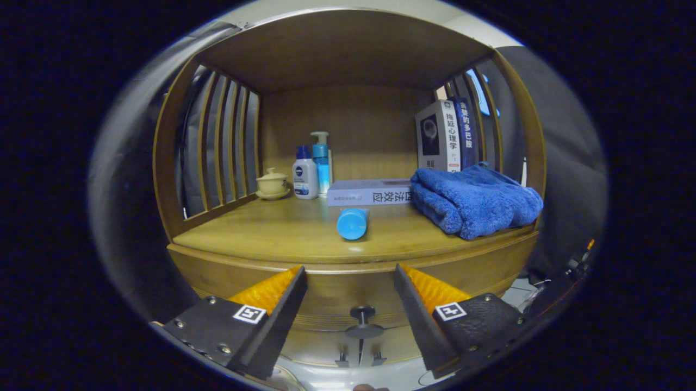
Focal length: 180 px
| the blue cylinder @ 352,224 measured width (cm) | 3.1 |
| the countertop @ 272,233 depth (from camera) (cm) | 20.7 |
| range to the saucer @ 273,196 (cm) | 39.2 |
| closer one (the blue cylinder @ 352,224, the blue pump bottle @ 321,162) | blue cylinder |
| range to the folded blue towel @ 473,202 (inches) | 6.1 |
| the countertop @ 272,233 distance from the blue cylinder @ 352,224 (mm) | 108 |
